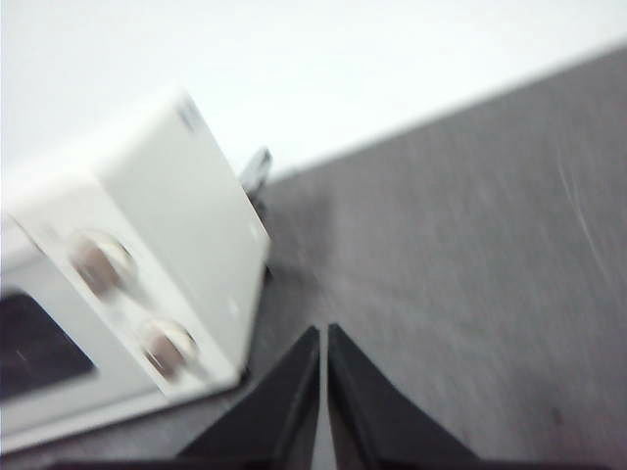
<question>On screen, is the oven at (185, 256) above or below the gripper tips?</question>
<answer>Above.</answer>
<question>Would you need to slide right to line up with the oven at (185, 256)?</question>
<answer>No.</answer>
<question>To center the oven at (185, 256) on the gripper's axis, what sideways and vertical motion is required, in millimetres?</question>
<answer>97 millimetres to the left; 57 millimetres down.</answer>
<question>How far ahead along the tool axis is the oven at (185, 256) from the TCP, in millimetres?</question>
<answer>About 183 millimetres.</answer>
